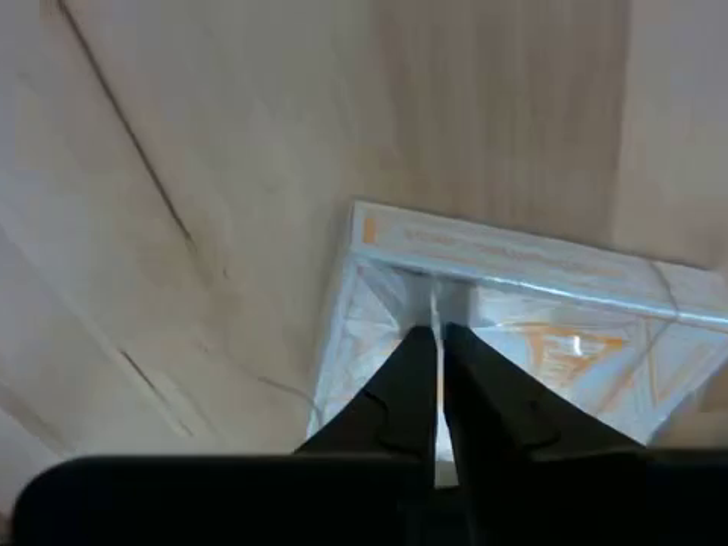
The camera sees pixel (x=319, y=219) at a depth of 11 centimetres.
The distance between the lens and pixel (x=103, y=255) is 12 centimetres.
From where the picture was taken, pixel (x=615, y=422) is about 12 centimetres away.
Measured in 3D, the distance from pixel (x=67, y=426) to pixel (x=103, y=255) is 8 centimetres.
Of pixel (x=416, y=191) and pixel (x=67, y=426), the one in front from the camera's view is pixel (x=416, y=191).
